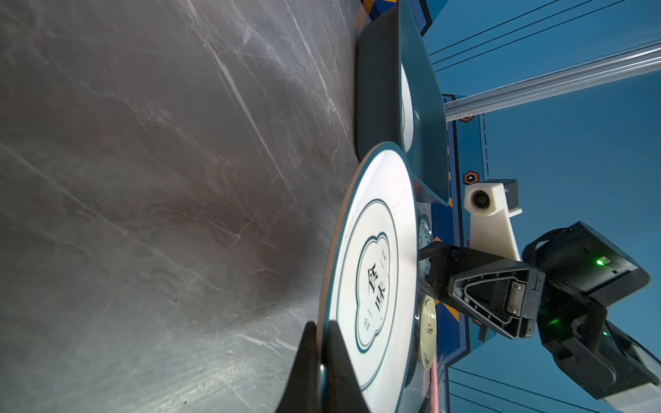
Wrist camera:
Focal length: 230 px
Q1. In this picture, how far from the camera is the spot at pixel x=158, y=84?
A1. I'd estimate 13.9 centimeters.

Q2. the spot at pixel x=591, y=168 vs the spot at pixel x=326, y=389, which is further away
A2. It's the spot at pixel x=591, y=168.

Q3. I want to know how far the spot at pixel x=176, y=124 is from the camera.
A3. It's 14.5 centimeters away.

Q4. Is the separation between the spot at pixel x=99, y=97 and the camera under 20 centimeters? (Y/N)
A4. Y

Q5. please estimate depth for the spot at pixel x=382, y=209
A5. About 16.2 centimeters from the camera.

Q6. Find the real distance, not the image one, between the spot at pixel x=176, y=124 and the spot at pixel x=522, y=128.
A6. About 86.5 centimeters.

Q7. How far does the spot at pixel x=522, y=128 lie from the point of view of this shot?
A7. Roughly 67.0 centimeters from the viewpoint.

Q8. Using depth, how far is the spot at pixel x=158, y=84 from the spot at pixel x=591, y=168?
A8. roughly 89.3 centimeters

